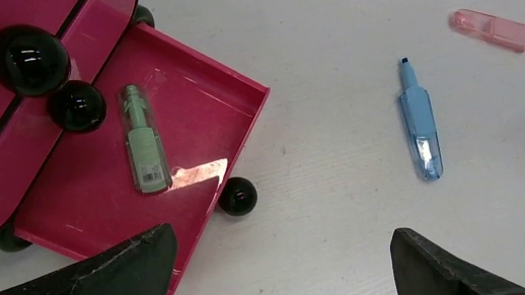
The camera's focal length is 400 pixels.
Query: In the actual world, the blue highlighter at (415, 100) is how far from the glossy knob at (29, 63)? [inches]
Result: 11.6 in
Query: Hey, how wide's the blue highlighter at (415, 100)? [inches]
Result: 1.0 in
Query: In the real world, how long is the blue highlighter at (415, 100)? [inches]
Result: 4.6 in
